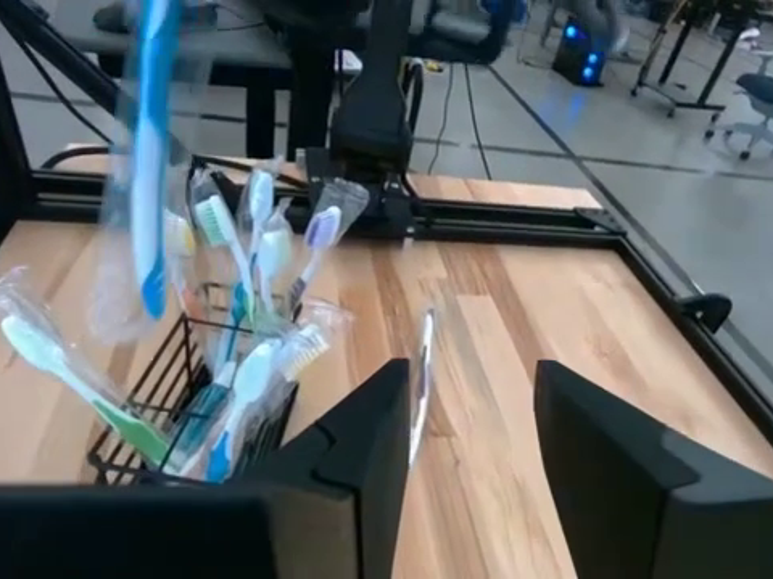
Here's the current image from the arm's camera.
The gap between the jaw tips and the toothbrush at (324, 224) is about 0.221 m.
